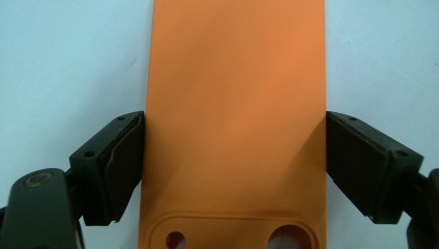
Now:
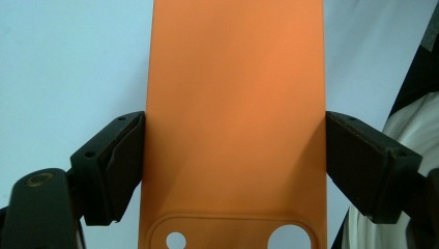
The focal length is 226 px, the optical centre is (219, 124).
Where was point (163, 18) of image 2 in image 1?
moved
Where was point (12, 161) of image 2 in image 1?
out of view
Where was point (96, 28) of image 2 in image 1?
out of view
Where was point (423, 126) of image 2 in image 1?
out of view
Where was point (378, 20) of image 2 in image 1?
out of view
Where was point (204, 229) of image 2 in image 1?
moved
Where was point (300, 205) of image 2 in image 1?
moved
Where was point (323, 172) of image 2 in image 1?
on the gripper
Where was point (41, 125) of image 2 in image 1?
out of view
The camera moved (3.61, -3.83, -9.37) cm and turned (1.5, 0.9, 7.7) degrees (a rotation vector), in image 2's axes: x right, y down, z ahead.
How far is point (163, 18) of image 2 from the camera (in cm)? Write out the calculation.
Same point in image 1: it moved, so can't triangulate
Depth by eye: about 8.9 cm
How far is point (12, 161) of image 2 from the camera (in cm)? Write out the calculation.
Same point in image 1: out of view, so can't triangulate
Depth by eye: about 19.7 cm
